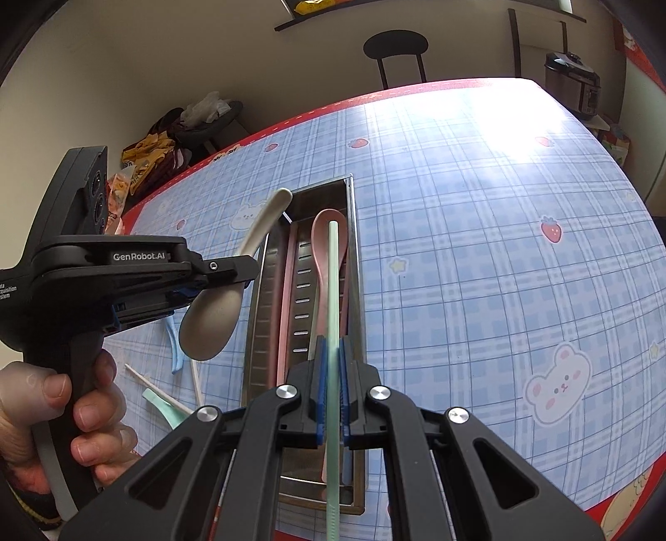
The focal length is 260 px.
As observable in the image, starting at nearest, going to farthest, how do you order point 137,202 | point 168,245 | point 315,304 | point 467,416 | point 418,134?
point 467,416, point 168,245, point 315,304, point 418,134, point 137,202

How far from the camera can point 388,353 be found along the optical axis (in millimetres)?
192

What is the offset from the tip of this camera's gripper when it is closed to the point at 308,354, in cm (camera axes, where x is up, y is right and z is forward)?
(-3.1, -2.1, 8.6)

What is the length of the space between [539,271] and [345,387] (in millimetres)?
198

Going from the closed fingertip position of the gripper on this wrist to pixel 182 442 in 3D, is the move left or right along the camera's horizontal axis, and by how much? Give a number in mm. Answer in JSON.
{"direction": "left", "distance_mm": 43}

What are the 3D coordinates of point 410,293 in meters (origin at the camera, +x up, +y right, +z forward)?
(-0.014, 0.067, 0.208)

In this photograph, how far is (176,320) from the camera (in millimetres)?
307

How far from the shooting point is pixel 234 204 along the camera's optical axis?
14.80 inches

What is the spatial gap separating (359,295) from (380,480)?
147 millimetres

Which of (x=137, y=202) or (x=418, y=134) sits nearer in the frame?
(x=418, y=134)

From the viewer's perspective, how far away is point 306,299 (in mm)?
243

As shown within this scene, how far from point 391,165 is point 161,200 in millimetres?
589

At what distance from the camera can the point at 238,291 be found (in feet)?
0.55

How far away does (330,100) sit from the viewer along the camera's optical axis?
1000 millimetres

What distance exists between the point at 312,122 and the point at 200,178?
0.929 feet

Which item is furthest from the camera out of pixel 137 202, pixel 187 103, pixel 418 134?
pixel 187 103

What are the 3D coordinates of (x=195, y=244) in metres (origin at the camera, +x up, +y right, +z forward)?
(0.052, -0.220, 0.370)

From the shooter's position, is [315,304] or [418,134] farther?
[418,134]

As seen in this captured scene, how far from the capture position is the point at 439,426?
0.07 meters

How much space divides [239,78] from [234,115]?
22.8 centimetres

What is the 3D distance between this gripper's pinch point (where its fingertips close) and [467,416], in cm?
7.9

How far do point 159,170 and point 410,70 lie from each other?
1105mm

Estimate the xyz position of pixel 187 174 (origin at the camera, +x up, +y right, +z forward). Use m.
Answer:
(0.267, -0.373, 0.553)

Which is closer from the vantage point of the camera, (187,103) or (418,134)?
(418,134)

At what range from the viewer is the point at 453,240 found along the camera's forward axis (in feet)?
0.70

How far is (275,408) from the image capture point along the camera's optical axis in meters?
0.07

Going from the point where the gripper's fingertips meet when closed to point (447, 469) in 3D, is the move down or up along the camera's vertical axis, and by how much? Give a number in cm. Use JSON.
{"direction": "down", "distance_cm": 2.0}
